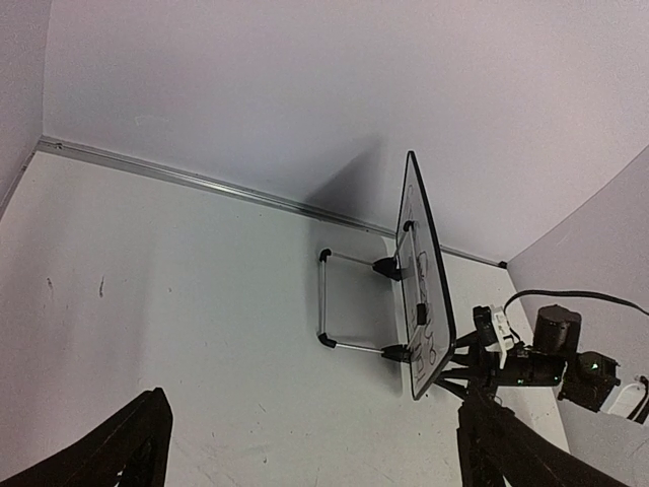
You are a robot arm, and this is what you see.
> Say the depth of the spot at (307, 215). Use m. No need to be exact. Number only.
0.60
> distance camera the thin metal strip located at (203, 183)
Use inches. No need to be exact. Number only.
21
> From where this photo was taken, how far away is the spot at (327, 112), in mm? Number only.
480
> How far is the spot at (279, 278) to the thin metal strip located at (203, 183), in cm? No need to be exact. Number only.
20
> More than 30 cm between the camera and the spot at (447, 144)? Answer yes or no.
Yes
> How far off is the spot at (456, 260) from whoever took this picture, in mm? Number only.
765
